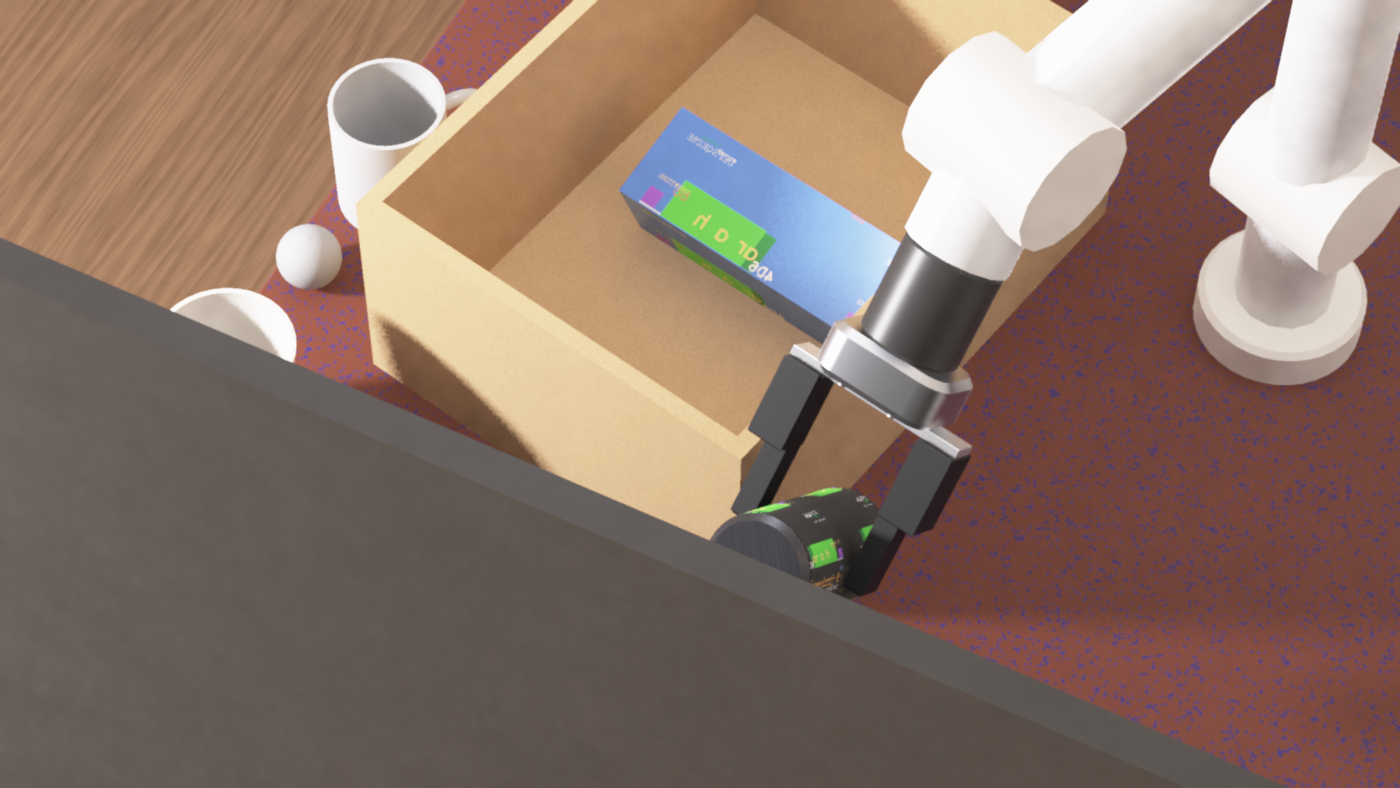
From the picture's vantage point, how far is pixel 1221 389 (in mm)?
2380

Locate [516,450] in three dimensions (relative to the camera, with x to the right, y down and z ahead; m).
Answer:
(-0.117, 0.036, 2.334)

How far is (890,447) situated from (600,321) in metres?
0.211

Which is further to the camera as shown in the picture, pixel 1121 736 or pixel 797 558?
pixel 797 558

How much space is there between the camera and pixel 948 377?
6.695ft

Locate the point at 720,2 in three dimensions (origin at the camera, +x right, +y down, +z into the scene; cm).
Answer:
(1.4, -26.6, 249.7)

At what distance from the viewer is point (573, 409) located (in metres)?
2.241

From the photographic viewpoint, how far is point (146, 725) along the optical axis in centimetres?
206.7

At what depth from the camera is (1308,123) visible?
7.215 feet

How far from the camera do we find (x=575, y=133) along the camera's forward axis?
7.942 ft

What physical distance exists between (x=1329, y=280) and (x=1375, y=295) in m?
0.097

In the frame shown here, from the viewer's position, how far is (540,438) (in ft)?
7.543

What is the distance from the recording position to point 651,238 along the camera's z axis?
8.014ft

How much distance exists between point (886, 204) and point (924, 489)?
1.489ft

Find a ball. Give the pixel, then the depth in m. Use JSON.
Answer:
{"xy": [309, 256], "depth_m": 2.388}

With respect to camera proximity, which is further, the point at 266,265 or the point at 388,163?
the point at 266,265

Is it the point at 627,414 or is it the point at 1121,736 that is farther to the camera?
the point at 627,414

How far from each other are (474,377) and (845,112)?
1.192 ft
